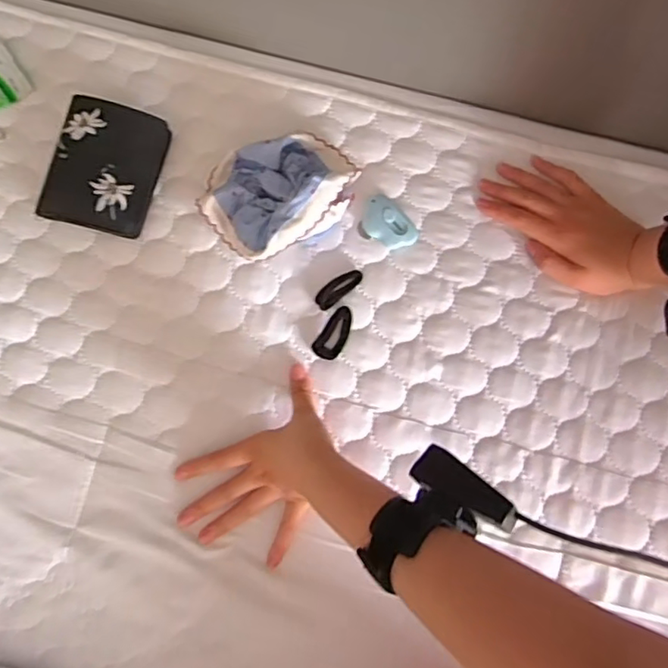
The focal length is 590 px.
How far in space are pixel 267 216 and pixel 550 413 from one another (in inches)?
11.51

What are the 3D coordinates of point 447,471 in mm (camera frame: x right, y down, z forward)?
(75, 91, 392)

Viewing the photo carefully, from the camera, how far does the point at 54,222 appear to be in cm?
53.7

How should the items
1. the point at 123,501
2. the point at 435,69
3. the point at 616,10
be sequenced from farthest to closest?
the point at 435,69, the point at 123,501, the point at 616,10

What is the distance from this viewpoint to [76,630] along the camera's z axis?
0.473 meters

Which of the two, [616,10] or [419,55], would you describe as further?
[419,55]

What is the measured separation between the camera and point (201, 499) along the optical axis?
19.46 inches

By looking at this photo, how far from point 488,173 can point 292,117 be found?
0.190 m

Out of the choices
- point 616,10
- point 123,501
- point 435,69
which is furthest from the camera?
point 435,69

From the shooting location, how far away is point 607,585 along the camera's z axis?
1.587 ft

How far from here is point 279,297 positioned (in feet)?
1.733

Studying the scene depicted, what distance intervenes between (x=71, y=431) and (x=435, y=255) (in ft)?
1.148

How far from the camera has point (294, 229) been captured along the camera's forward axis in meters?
0.483

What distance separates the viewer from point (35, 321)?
0.523 metres

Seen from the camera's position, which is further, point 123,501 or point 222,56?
point 222,56

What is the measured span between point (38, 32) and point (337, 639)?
0.617 meters

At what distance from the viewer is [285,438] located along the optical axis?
0.465 metres

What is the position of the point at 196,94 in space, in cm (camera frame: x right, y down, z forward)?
(-12.9, -22.5, 55.9)

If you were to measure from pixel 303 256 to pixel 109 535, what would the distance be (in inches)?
11.21

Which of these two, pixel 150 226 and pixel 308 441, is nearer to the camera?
pixel 308 441

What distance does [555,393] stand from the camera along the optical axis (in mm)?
510

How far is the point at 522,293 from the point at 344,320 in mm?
160

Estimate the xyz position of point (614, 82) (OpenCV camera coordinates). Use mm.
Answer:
(236, -211, 499)
